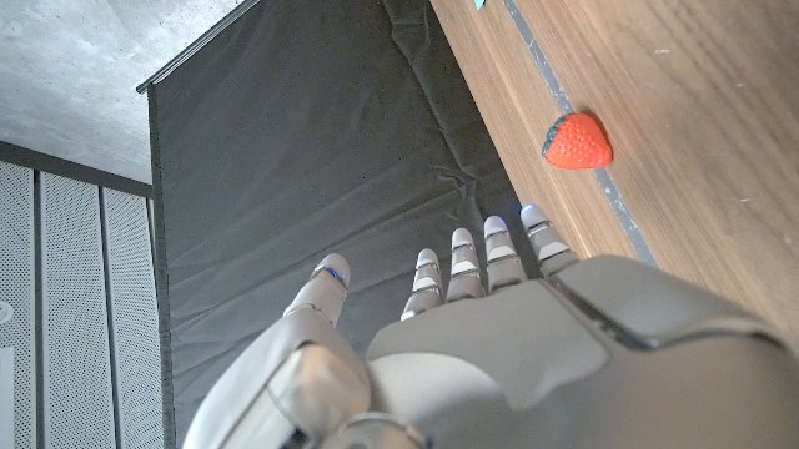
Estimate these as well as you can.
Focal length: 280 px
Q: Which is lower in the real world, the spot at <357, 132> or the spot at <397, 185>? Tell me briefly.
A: Of the spot at <357, 132> and the spot at <397, 185>, the spot at <397, 185> is lower.
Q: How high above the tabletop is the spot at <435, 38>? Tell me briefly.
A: The spot at <435, 38> is 0.021 metres above the tabletop.
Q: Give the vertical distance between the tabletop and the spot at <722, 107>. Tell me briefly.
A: The spot at <722, 107> is 0.000 metres above the tabletop.
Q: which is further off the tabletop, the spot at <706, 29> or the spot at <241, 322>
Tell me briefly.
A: Of the spot at <706, 29> and the spot at <241, 322>, the spot at <241, 322> is higher.
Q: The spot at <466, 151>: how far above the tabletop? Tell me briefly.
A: Relative to the tabletop, the height of the spot at <466, 151> is 0.051 metres.
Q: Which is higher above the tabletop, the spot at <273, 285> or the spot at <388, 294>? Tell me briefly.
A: The one that's higher is the spot at <273, 285>.
